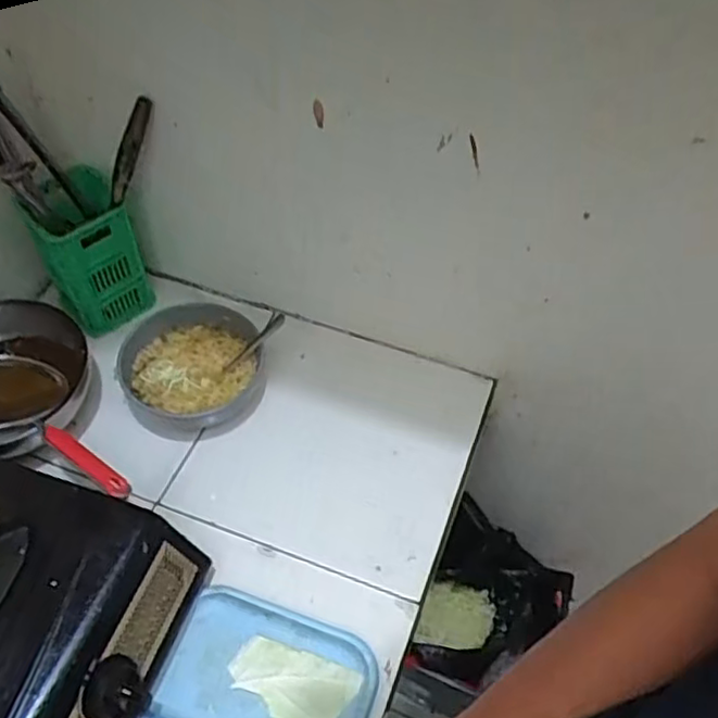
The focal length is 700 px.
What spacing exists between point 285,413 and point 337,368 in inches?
3.92

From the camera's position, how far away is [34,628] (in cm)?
54.7

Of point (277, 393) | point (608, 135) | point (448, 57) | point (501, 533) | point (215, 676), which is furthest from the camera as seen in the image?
point (501, 533)

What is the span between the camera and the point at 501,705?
1.451ft

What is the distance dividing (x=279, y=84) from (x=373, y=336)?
337 mm

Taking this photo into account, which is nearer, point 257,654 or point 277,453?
point 257,654

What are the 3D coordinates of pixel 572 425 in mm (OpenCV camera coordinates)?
(270, 84, 877)

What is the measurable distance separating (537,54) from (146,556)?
0.49m

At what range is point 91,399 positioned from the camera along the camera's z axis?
0.78 meters

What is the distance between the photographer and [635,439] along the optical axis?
864 mm

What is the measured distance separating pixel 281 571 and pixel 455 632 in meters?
0.49

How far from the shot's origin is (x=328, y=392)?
824 millimetres

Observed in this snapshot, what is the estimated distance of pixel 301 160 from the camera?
0.72 meters

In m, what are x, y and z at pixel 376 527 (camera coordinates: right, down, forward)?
(0.019, 0.180, 0.743)

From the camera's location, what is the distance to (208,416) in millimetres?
778

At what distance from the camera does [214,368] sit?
31.12 inches

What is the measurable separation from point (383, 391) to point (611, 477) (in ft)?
1.12

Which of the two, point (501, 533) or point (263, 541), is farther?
point (501, 533)

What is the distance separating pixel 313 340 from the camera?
0.87 metres

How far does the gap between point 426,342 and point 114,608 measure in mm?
470

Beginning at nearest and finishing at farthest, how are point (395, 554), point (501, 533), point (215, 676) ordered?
point (215, 676) < point (395, 554) < point (501, 533)

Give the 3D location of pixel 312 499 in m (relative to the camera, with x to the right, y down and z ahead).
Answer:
(-0.050, 0.152, 0.752)

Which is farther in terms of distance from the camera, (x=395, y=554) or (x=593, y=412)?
(x=593, y=412)
